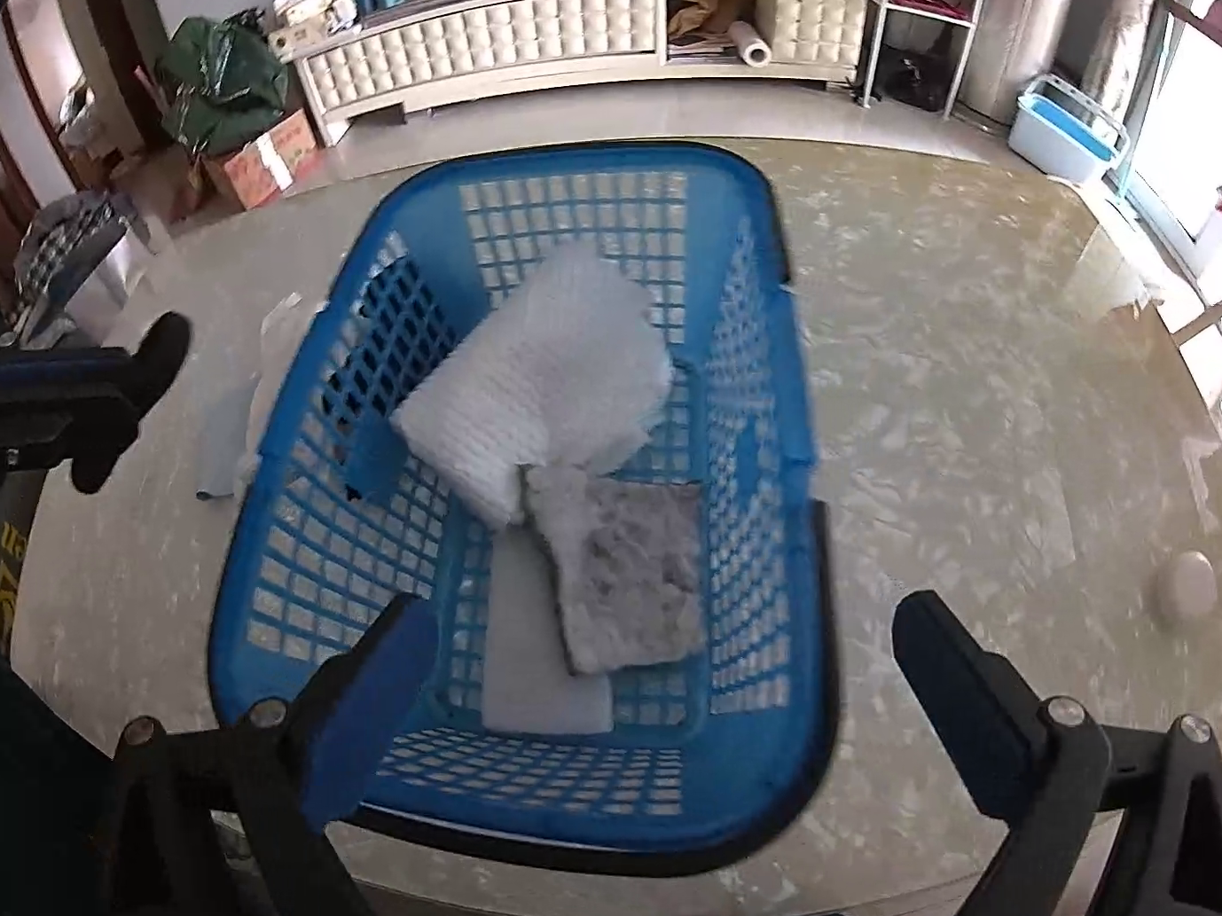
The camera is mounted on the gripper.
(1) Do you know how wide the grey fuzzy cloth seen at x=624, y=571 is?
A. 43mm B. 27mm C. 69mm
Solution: C. 69mm
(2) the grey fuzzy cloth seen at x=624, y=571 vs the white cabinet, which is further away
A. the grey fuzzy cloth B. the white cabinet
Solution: B. the white cabinet
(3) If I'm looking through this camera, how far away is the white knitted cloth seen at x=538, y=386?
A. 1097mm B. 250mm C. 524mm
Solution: B. 250mm
